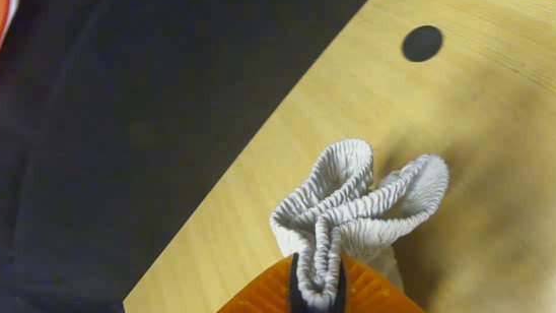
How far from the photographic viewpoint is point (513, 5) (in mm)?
238

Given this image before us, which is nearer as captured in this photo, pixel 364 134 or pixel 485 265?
pixel 485 265

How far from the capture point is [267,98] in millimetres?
475

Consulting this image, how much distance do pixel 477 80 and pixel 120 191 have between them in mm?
531

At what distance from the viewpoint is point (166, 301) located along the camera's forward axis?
1.752 feet

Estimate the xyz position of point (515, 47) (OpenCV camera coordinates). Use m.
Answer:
(0.225, -0.111, 0.231)

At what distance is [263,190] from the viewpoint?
0.435 metres

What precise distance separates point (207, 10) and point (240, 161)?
25.5cm

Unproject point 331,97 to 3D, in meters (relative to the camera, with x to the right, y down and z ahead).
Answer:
(0.067, -0.085, 0.401)

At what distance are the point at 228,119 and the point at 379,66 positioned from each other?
236mm

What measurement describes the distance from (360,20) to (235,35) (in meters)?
0.176

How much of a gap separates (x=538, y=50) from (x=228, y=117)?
1.344ft

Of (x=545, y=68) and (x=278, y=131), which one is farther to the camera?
(x=278, y=131)

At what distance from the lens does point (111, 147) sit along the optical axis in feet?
1.445

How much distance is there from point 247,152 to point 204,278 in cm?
23.5

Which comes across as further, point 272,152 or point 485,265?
point 272,152

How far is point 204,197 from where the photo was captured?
563 mm

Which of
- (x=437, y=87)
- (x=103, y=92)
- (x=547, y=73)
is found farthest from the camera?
(x=103, y=92)

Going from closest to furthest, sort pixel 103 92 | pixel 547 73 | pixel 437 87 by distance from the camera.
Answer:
1. pixel 547 73
2. pixel 437 87
3. pixel 103 92

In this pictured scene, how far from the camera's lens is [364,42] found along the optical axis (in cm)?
38.8

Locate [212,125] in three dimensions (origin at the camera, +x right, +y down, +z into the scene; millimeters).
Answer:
(-98, -51, 476)

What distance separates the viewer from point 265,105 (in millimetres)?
482

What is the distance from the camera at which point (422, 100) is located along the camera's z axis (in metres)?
0.298
